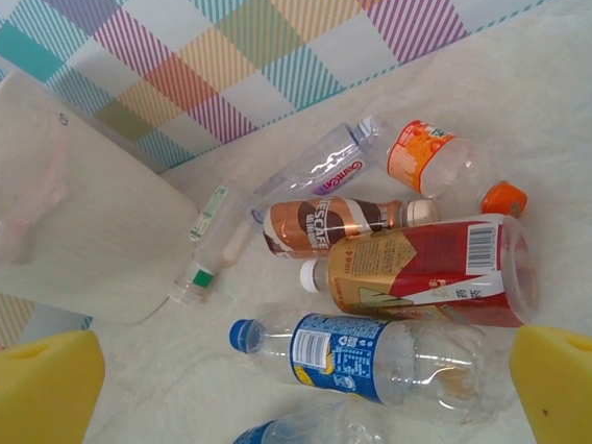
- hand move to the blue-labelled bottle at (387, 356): Right by 5.6 centimeters; down by 13.9 centimeters; forward by 12.4 centimeters.
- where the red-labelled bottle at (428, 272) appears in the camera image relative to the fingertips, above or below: Above.
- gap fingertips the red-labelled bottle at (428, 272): 19.8 centimeters.
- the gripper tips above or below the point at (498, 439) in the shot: Above.
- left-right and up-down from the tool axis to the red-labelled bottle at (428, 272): Right by 8.4 centimeters; down by 9.3 centimeters.
